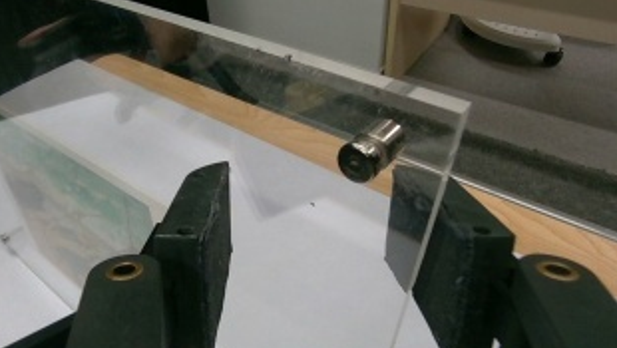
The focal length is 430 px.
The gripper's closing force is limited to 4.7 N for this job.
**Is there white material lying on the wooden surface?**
Yes, there is.

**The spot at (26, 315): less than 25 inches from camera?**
yes

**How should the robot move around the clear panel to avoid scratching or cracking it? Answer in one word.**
Gently

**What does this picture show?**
Two dark gripper jaws are on either side of the edge of a clear panel with a shiny metal fitting, above a wooden surface covered with white material.

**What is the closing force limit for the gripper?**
The closing force limit is 4.7 N.

